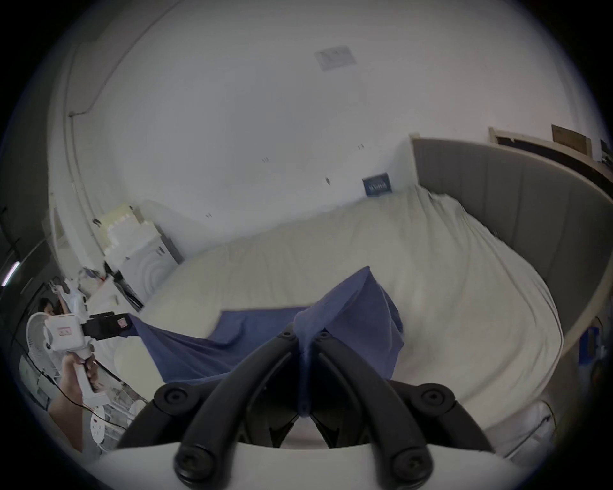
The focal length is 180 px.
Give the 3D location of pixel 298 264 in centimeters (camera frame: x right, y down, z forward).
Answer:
(-3.3, 7.6, 72.0)

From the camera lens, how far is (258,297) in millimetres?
625

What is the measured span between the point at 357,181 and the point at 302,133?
471 millimetres

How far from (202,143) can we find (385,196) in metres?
1.305

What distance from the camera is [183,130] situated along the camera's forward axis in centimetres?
98.5

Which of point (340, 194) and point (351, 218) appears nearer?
point (351, 218)

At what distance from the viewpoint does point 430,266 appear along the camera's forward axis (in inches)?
17.14

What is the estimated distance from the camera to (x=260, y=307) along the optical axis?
577 mm

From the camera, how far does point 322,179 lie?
3.735 ft

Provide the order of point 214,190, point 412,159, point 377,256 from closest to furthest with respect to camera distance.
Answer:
point 377,256
point 412,159
point 214,190

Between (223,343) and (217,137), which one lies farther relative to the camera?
(217,137)

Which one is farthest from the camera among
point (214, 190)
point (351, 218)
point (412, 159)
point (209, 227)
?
point (209, 227)

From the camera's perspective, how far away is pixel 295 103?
896mm

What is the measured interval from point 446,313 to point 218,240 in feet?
5.175

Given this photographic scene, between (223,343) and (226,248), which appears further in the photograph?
(226,248)

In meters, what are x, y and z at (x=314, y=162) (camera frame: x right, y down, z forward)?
(0.049, -0.534, 1.086)

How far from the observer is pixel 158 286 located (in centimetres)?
120.4

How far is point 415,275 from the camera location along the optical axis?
0.441m

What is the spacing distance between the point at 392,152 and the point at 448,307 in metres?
1.036

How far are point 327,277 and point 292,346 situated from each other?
515 mm

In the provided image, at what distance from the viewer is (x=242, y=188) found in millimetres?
1208

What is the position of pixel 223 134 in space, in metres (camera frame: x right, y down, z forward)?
(-0.569, -0.763, 1.013)

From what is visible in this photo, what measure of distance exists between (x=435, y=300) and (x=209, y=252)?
142.1 cm
